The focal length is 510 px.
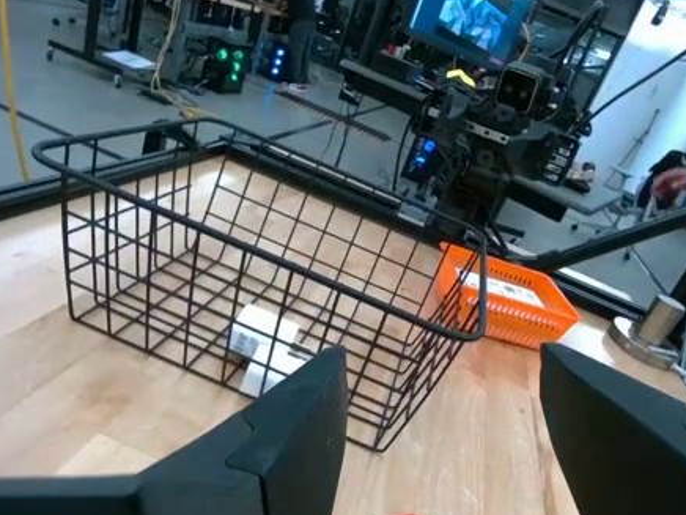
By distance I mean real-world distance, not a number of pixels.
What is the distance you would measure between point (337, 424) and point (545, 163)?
517mm

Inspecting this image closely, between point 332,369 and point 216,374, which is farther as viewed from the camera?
point 216,374

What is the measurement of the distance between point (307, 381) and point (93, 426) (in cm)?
26.0

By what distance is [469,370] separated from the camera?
47.5cm

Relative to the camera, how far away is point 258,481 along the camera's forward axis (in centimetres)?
5.8

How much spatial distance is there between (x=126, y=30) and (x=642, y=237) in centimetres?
431.8

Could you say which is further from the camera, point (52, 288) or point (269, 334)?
point (52, 288)

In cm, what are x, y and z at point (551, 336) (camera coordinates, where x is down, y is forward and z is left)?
(8.6, 53.3, -22.7)

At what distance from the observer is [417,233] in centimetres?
75.4

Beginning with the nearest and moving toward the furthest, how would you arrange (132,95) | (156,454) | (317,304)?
1. (156,454)
2. (317,304)
3. (132,95)

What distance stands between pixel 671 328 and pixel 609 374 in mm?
699

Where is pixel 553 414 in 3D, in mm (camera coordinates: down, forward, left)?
(30, 94, -40)

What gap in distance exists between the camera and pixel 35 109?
2968 mm

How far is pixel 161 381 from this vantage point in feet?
1.13

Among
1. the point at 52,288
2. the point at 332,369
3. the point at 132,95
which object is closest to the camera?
the point at 332,369

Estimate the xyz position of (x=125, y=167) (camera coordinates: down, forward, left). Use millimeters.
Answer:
(-101, 604, 245)

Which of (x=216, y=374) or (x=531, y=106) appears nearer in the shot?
(x=216, y=374)

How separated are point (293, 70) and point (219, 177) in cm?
423.9

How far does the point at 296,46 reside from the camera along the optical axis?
4503 millimetres

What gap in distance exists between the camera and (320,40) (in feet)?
14.84

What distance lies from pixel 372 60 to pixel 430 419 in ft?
3.97

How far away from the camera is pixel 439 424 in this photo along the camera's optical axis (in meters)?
0.39

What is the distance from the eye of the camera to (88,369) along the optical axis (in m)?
0.34
